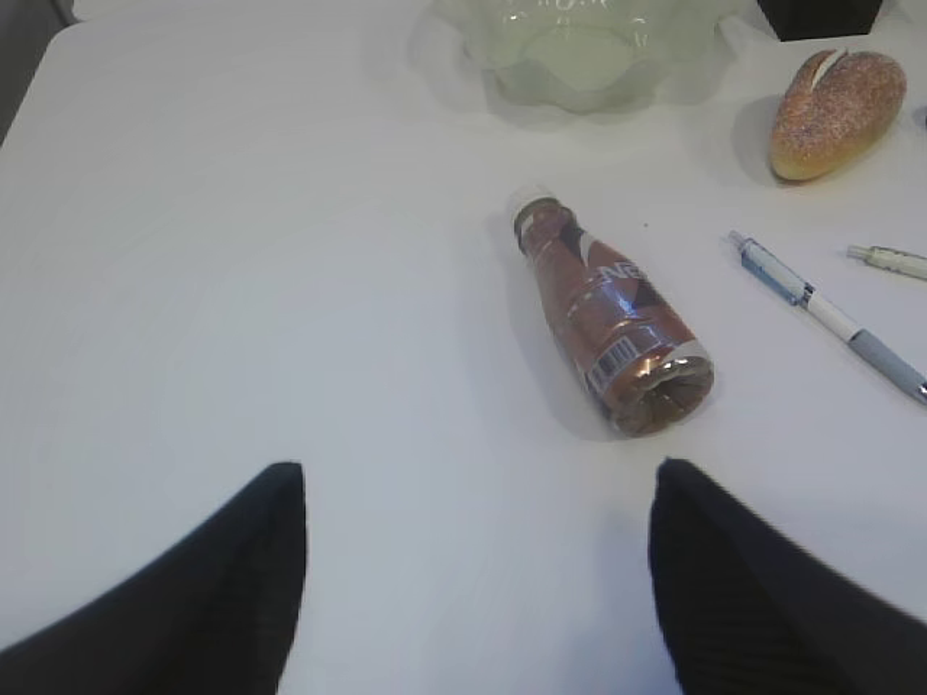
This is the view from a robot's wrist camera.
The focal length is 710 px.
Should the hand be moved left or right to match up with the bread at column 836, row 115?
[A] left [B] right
[B]

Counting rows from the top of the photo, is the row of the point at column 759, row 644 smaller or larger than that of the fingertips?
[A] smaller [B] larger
[B]

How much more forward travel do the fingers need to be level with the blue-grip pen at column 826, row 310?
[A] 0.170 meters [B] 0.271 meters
[B]

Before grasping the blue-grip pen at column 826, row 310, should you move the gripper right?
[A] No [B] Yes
[B]

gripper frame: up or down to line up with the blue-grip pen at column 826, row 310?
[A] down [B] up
[A]

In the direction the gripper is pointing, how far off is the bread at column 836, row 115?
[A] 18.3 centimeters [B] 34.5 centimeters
[B]

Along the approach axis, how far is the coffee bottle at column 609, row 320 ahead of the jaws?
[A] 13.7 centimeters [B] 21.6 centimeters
[B]

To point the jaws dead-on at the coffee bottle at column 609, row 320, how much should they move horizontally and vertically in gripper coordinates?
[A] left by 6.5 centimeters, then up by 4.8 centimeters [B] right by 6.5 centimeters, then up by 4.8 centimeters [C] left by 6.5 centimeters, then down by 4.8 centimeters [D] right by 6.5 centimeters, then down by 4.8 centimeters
[D]

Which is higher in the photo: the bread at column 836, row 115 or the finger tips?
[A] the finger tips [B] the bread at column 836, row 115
[B]

